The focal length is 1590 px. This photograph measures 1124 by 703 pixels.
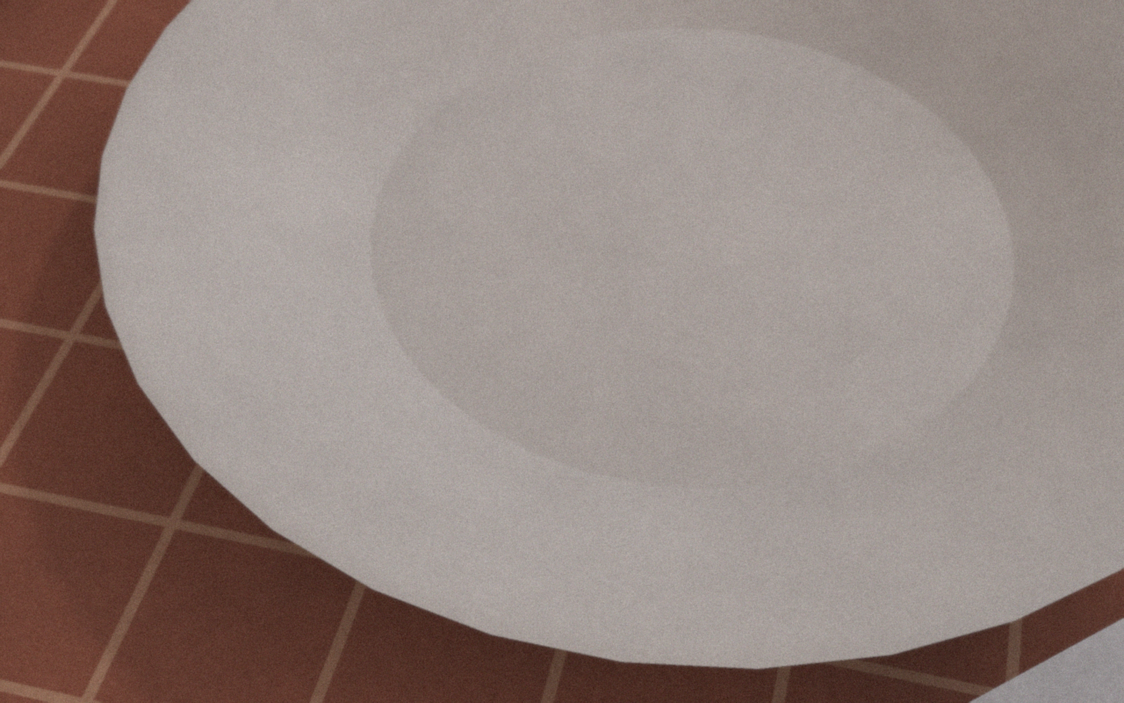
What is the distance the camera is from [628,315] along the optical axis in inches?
10.67

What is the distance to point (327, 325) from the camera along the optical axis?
26.5 cm

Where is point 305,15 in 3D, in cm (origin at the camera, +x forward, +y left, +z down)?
(30.4, 4.9, -6.4)

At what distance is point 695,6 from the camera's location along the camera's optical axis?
0.323 meters

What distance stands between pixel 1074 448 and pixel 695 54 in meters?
0.118

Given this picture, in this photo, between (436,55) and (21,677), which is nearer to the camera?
(21,677)

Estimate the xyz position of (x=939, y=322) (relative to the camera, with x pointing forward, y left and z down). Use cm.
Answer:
(26.9, -6.4, -0.5)

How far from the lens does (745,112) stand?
0.305m

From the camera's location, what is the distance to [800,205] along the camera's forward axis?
0.288 metres

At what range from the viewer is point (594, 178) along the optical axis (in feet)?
0.962

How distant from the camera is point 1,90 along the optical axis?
0.317m

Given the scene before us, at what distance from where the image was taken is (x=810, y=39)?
12.52 inches

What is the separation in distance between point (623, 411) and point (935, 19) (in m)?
0.113

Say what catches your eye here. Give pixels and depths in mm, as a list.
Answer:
- plate [644,307]: 272 mm

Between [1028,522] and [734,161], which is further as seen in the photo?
[734,161]

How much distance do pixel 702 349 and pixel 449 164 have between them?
64 mm

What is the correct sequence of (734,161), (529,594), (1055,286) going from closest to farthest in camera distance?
(529,594)
(1055,286)
(734,161)

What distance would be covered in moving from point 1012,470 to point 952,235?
0.058m
